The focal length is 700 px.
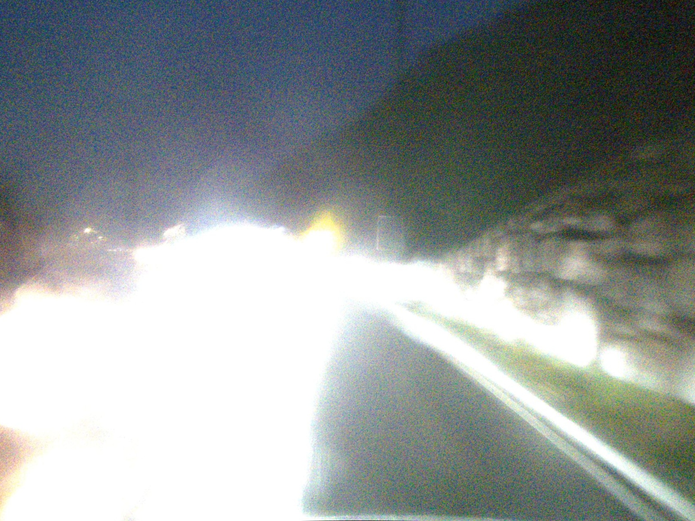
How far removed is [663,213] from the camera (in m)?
7.10

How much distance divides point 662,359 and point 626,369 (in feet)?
2.83

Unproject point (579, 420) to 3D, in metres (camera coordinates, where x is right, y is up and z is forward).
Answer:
(2.17, -1.42, 6.54)

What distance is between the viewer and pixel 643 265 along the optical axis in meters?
7.61

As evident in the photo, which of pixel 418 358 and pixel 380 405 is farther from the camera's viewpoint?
pixel 418 358

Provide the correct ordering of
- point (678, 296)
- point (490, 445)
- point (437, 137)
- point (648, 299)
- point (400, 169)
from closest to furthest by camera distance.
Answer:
1. point (490, 445)
2. point (678, 296)
3. point (648, 299)
4. point (437, 137)
5. point (400, 169)

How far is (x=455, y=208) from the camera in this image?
118ft

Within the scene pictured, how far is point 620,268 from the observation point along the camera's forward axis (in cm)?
806

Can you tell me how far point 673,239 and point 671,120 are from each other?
41.2 ft

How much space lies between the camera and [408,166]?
197 feet

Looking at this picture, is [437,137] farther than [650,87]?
Yes

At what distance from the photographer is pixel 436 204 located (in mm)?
38965

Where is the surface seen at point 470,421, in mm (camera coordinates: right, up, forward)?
(1174, -1463, 6686)

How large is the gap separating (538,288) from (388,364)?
2836mm

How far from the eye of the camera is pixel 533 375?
27.8ft

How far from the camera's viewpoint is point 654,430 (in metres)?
5.76

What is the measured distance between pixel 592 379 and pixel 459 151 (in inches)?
1213

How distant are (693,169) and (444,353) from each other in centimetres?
588

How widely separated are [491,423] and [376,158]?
6291 cm

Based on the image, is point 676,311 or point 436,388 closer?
point 676,311

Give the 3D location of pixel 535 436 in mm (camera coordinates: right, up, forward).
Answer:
(1697, -1514, 6301)

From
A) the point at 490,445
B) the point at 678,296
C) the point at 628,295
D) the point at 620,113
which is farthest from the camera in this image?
the point at 620,113

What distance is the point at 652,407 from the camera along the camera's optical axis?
635 centimetres
